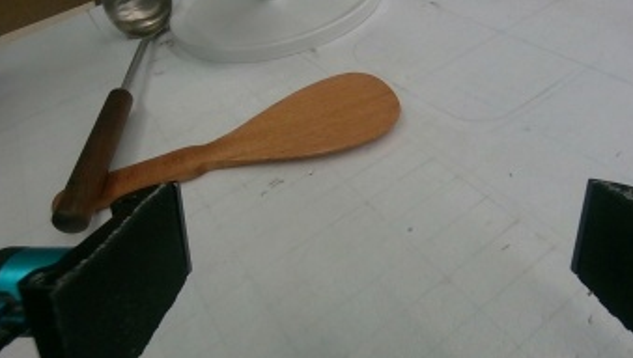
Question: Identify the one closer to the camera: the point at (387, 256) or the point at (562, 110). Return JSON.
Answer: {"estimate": "point at (387, 256)"}

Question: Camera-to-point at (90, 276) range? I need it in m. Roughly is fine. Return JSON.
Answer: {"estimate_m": 0.06}

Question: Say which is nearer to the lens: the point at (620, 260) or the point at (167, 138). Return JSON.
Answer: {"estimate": "point at (620, 260)"}

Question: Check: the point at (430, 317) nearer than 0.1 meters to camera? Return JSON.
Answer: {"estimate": false}

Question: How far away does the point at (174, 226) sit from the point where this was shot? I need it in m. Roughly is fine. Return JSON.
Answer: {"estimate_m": 0.09}

